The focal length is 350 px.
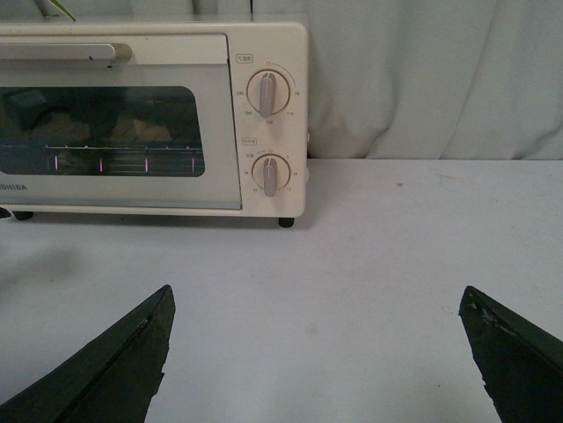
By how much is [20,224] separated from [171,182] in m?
0.200

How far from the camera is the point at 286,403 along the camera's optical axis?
22.5cm

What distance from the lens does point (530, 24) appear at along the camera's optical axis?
16.73 inches

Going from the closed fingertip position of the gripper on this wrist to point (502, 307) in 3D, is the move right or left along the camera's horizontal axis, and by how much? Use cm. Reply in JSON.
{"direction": "right", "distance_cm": 4.8}

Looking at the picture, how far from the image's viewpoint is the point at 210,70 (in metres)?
0.287

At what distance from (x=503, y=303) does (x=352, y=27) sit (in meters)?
0.357

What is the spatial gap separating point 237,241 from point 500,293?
25.3 cm

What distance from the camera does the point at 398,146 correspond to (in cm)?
54.1

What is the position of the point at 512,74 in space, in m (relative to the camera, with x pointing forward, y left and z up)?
(0.460, -0.306, 0.188)

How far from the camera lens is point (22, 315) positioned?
0.286 m

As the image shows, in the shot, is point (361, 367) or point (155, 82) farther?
point (155, 82)

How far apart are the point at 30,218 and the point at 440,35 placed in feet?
1.782

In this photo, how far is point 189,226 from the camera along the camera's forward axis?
1.295 ft

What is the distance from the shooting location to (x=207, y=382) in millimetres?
237

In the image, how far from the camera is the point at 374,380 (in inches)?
9.43

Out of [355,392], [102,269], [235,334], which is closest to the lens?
[355,392]

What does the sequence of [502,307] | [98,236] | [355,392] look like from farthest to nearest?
1. [98,236]
2. [355,392]
3. [502,307]

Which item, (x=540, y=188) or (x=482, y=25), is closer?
(x=482, y=25)

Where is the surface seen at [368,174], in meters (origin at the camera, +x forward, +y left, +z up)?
(0.515, -0.127, 0.061)

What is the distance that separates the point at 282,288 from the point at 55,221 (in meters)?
0.284

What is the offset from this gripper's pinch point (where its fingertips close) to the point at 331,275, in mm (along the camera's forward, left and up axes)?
(229, -38, -33)

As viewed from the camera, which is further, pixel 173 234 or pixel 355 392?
pixel 173 234

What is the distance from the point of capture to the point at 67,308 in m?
0.292

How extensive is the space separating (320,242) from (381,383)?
162mm

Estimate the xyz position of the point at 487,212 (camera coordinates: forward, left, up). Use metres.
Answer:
(0.428, -0.253, 0.004)

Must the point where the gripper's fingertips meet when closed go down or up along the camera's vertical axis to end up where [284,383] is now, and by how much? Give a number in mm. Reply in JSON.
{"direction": "down", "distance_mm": 91}

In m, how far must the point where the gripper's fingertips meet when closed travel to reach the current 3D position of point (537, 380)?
0.055
